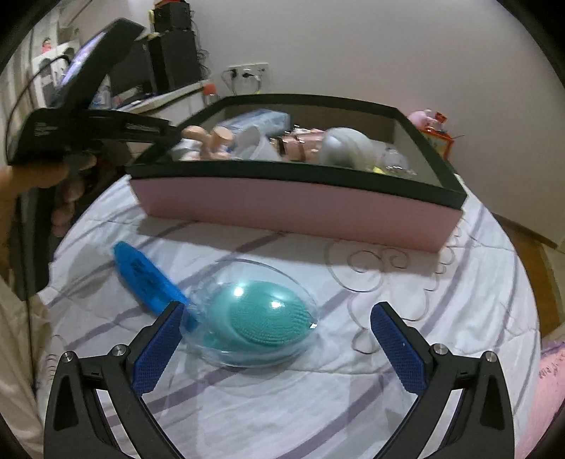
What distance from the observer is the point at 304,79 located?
0.962 m

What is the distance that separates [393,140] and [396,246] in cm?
21.4

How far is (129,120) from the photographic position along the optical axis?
3.84 inches

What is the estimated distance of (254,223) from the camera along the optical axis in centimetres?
16.8

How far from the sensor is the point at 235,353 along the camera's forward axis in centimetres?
9.3

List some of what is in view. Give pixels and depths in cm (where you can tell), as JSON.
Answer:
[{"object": "clear shell", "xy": [258, 314]}, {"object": "blue case", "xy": [148, 279], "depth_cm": 12.6}]

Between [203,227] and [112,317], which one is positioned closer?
[112,317]

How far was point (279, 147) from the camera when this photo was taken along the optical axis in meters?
0.183

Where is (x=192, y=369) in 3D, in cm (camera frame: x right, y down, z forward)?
(-4.8, 7.2, 10.0)

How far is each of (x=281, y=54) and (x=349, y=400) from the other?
1.355 metres

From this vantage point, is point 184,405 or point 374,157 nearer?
point 184,405

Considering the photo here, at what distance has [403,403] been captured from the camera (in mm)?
79

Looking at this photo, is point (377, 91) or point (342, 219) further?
point (377, 91)

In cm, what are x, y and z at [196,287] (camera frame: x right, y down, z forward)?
(-5.4, 3.0, 13.6)

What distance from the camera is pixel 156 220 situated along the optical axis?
184 millimetres

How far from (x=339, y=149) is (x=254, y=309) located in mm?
112

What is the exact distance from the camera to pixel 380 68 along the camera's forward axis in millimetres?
785

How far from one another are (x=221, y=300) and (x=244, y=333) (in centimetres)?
2.2
